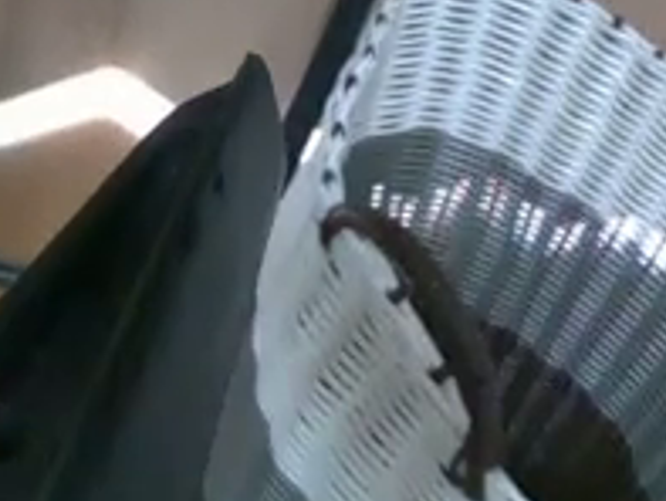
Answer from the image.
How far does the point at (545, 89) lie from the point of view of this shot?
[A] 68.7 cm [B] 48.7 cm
[A] 68.7 cm
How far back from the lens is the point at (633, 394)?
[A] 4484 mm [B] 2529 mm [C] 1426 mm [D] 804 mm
[D] 804 mm
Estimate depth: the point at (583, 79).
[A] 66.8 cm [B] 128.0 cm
[A] 66.8 cm
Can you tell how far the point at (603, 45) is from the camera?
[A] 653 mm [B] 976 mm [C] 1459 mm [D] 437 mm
[A] 653 mm
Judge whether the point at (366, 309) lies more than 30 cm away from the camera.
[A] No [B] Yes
[B] Yes
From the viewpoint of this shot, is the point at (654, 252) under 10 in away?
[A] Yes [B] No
[B] No
